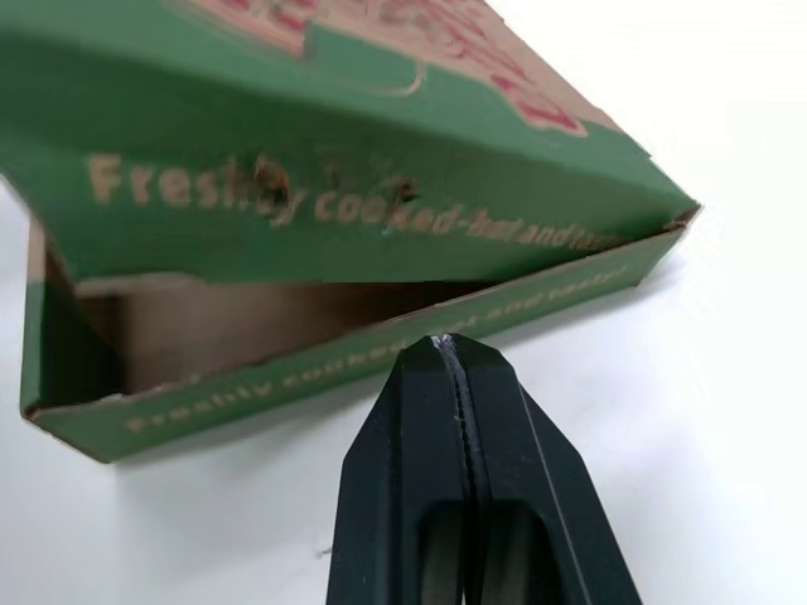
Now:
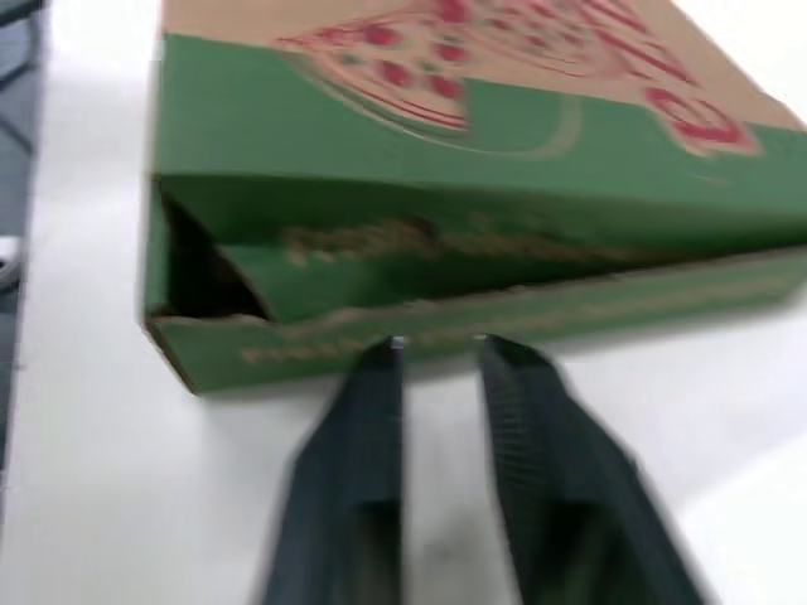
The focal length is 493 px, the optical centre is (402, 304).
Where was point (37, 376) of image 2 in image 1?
out of view
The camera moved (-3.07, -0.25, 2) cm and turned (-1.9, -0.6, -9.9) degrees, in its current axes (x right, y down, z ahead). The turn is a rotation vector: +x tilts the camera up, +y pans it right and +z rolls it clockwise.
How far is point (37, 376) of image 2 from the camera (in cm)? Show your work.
Same point in image 1: out of view, so can't triangulate
Estimated depth ≈ 14.4 cm
